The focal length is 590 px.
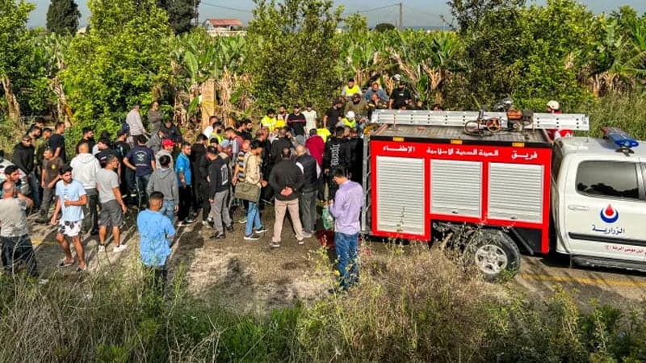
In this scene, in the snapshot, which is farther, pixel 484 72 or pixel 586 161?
pixel 484 72

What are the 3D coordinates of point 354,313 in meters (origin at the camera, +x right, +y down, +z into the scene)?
(0.33, 1.38, 6.13)

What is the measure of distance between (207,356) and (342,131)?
6670mm

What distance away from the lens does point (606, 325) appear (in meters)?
5.30

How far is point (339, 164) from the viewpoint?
11.3 metres

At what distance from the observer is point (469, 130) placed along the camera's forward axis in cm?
913

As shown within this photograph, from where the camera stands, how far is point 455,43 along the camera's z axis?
631 inches

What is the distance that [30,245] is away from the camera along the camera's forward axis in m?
8.52

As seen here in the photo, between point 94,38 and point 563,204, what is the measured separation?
13398 mm

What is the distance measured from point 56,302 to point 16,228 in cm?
257

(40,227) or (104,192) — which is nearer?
(104,192)

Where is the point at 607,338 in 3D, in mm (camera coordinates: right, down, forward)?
(2450, 1352, 5059)

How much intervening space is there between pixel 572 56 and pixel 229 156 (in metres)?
11.9

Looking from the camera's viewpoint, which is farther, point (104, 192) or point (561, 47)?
point (561, 47)

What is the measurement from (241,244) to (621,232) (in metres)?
6.13

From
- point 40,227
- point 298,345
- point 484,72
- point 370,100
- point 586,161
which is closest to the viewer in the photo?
point 298,345

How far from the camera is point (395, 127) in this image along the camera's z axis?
9906 millimetres

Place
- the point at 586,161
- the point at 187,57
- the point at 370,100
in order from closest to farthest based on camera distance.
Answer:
the point at 586,161 < the point at 370,100 < the point at 187,57

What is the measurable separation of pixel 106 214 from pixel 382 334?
5876 millimetres

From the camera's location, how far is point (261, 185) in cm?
1082

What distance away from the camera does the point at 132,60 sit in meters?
16.1

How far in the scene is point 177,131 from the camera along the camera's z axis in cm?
1446

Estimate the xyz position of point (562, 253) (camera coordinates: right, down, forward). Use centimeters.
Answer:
(357, 108, 876)
